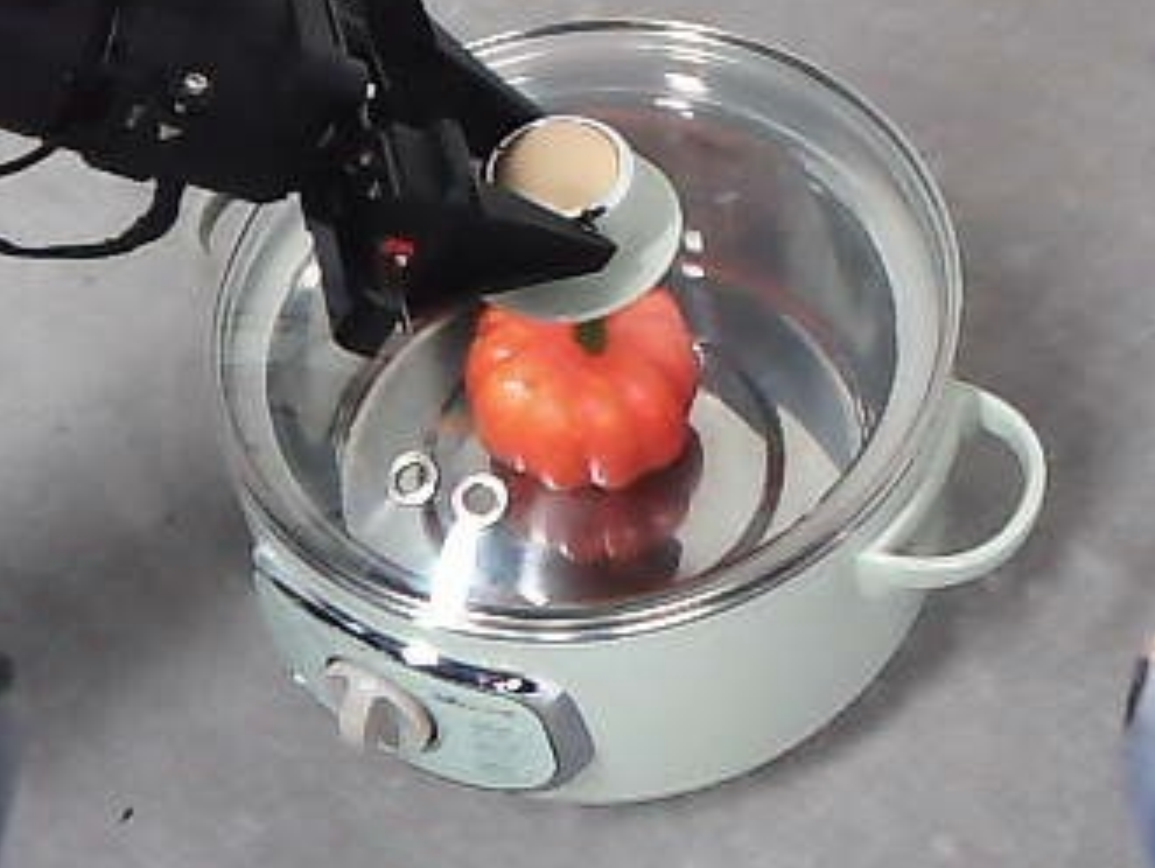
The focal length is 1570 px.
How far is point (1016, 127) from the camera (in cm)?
71.5
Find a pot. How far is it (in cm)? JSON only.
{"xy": [764, 649], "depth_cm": 46.0}
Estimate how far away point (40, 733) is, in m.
0.580
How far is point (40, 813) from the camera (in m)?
0.562
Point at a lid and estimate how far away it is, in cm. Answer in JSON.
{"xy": [817, 260], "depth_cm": 56.5}
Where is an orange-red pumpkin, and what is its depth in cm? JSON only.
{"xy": [586, 397], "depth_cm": 51.8}
